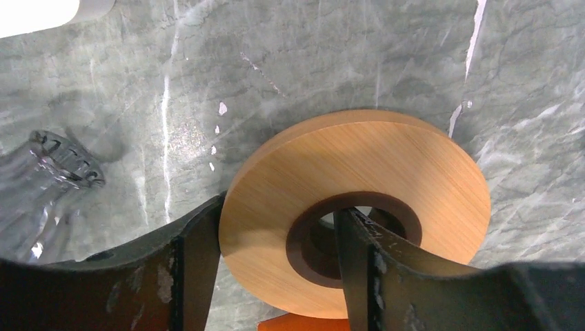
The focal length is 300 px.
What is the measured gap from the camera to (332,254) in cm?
15.3

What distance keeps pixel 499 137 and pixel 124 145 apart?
171mm

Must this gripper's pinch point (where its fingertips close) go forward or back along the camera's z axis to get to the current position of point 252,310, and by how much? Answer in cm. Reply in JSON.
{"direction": "forward", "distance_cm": 5.4}

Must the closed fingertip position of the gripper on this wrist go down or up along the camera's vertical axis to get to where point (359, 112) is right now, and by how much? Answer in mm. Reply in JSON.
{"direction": "up", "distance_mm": 39}

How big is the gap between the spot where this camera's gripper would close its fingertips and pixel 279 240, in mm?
23

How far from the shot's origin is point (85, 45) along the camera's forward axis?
111mm

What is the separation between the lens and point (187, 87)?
0.120 m

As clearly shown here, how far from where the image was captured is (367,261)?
0.275ft

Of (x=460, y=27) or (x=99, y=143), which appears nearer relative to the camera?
(x=460, y=27)

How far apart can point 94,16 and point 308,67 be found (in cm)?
7.6

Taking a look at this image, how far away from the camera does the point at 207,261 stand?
0.116m

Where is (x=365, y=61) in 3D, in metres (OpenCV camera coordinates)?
(0.029, -0.042, 0.117)

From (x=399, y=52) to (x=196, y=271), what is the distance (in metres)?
0.111

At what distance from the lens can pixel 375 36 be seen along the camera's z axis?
11.2cm

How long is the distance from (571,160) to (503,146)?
38 millimetres

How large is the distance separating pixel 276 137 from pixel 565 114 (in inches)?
5.07

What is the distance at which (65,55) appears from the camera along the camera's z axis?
0.112 m

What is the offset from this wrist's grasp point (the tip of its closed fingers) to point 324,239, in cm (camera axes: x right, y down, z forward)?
(2.3, 1.9, 0.3)

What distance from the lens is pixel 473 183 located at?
0.393ft

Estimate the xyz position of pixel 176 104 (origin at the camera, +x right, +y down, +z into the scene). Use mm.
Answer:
(-48, -26, 124)

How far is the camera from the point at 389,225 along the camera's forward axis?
0.137 meters

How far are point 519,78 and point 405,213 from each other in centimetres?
7.3

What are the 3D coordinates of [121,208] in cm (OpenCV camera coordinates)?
(-8.8, 2.1, 15.3)

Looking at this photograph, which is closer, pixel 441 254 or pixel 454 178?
pixel 454 178
